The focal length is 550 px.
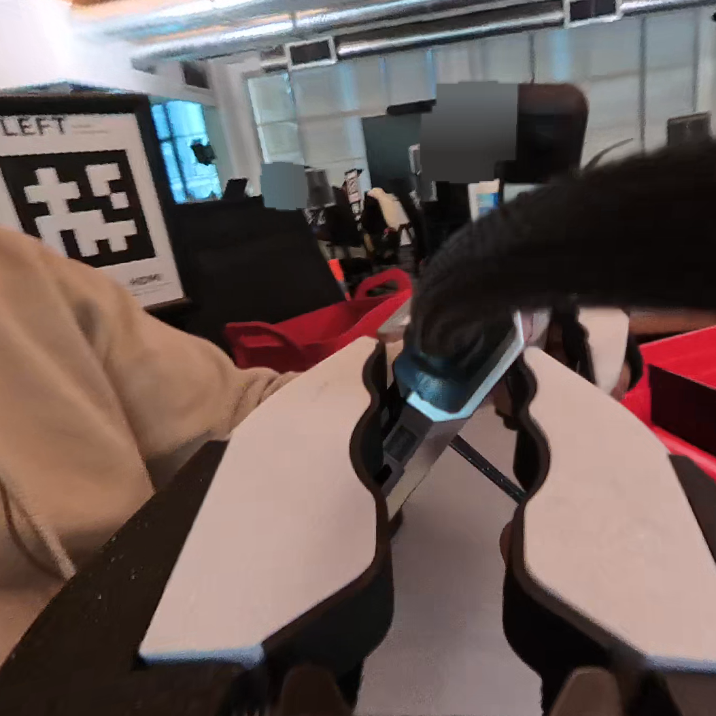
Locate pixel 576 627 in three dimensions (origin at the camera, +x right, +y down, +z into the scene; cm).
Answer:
(2.7, 3.3, 6.1)

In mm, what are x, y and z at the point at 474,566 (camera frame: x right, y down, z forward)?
(101, 174, 432)

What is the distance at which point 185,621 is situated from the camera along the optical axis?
68 mm

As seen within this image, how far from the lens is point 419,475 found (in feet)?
0.45

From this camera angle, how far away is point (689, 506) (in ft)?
0.24

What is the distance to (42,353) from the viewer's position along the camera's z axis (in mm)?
431

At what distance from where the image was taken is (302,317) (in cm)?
137.3

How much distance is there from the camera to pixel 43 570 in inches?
15.22

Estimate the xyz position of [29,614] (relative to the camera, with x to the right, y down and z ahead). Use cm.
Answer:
(-19.5, 16.2, 37.7)

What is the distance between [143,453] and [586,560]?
0.47 meters

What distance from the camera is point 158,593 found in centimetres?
7.2

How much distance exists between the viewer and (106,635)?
68 millimetres

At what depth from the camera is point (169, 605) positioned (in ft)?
0.23
